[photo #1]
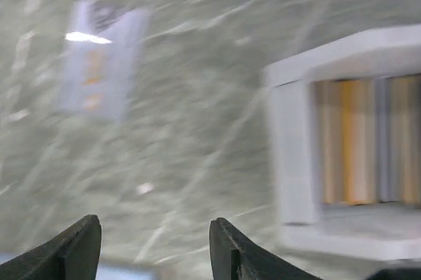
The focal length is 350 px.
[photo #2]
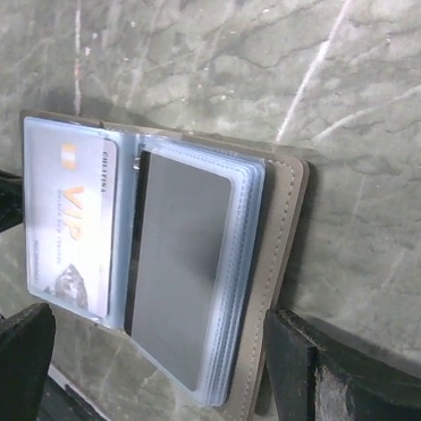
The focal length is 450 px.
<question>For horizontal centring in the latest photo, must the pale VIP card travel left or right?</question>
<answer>right</answer>
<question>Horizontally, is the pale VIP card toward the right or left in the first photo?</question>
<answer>left</answer>
